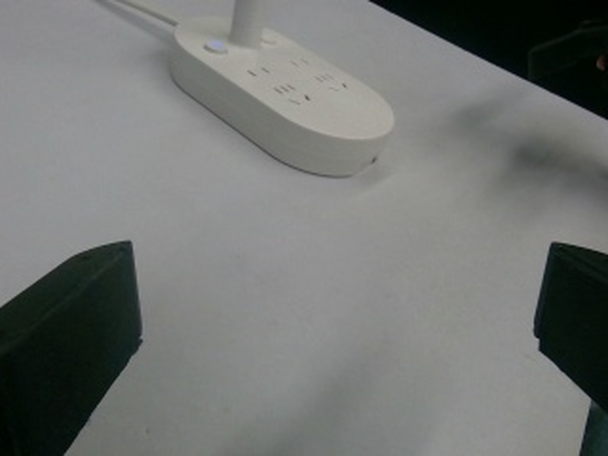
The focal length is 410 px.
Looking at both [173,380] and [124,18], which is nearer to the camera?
[173,380]

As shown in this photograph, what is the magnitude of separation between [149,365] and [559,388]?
18.4 centimetres

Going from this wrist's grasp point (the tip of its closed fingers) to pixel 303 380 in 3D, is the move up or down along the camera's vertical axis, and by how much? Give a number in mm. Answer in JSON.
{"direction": "down", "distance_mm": 53}

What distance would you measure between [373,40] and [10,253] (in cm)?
44.1

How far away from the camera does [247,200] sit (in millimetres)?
231

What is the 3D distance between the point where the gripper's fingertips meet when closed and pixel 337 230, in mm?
120

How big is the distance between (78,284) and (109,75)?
261mm

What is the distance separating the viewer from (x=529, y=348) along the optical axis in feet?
0.681

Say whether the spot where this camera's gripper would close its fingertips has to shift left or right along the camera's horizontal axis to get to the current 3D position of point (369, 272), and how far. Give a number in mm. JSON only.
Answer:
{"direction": "right", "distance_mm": 26}

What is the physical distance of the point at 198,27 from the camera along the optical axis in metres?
0.304

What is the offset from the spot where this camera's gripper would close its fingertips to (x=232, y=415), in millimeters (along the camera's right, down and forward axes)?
(-34, 60, 34)

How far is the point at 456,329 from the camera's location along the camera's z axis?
20.4 cm

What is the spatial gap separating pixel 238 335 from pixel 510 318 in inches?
5.72

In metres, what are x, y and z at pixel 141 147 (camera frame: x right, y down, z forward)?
(-0.095, -0.047, 0.239)

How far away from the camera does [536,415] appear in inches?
7.11

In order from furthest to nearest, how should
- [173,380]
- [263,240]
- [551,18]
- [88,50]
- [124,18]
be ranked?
[551,18], [124,18], [88,50], [263,240], [173,380]

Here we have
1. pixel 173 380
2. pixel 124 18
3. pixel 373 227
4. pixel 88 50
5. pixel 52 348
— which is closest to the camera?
pixel 52 348

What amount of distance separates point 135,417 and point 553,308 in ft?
0.426

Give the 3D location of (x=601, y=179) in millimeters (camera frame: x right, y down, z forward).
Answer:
(274, -45, 381)

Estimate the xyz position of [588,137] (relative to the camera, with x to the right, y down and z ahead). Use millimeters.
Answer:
(305, -97, 444)

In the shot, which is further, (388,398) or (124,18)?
(124,18)

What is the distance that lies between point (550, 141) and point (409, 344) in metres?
0.327

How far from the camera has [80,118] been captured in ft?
0.794

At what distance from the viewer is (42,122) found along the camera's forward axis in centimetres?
23.0

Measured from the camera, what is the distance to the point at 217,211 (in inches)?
8.59

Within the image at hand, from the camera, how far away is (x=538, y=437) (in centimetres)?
17.3

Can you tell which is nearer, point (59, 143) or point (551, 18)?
point (59, 143)
